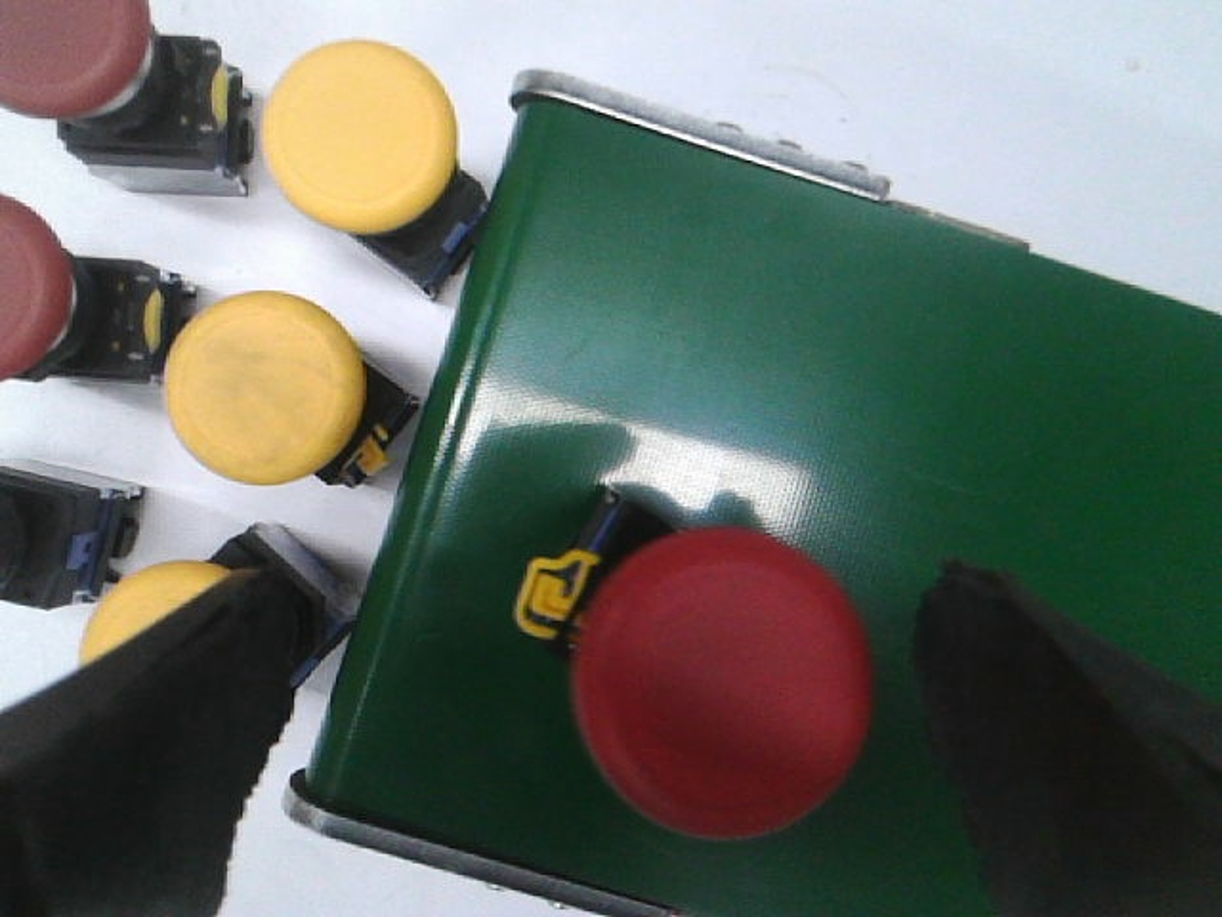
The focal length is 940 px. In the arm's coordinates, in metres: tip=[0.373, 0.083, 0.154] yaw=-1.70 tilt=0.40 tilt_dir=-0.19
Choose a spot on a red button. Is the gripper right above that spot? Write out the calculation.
Red button: at (718, 679)
Where the gripper would land: (600, 647)
Offset right in the image ≈ 0.018 m
Offset up in the image ≈ -0.003 m
Image right, in the arm's axes = (cos(yaw), sin(yaw)) = (cos(-1.70), sin(-1.70)) = (-0.129, -0.992)
Image up, in the arm's axes = (-sin(yaw), cos(yaw)) = (0.992, -0.129)
Move = offset right × image right + offset up × image up = 0.018 × (-0.129, -0.992) + (-0.003) × (0.992, -0.129) = (-0.005, -0.017) m
Target = tip + move = (0.373, 0.083) + (-0.005, -0.017) = (0.368, 0.066) m
Distance to move = √((-0.005)² + (-0.017)²) = 0.018 m
Lined up (within 0.02 m)? 0.018 < 0.02, so yes
